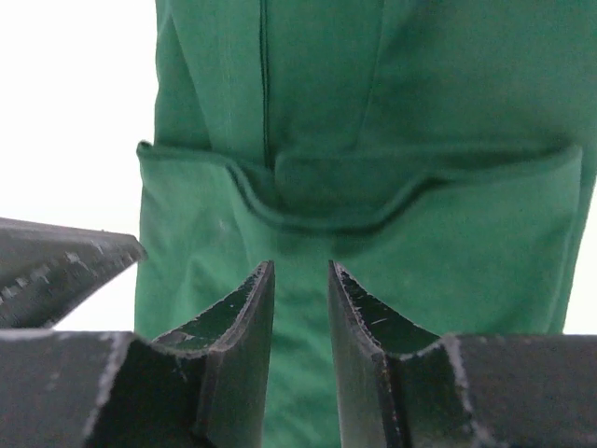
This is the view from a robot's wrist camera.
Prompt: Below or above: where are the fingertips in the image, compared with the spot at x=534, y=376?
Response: above

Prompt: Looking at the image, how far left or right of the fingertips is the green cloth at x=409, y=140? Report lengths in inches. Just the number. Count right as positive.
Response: +2.1

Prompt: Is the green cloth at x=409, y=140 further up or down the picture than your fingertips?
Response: up

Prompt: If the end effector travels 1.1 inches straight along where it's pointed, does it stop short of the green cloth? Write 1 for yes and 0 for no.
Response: 1

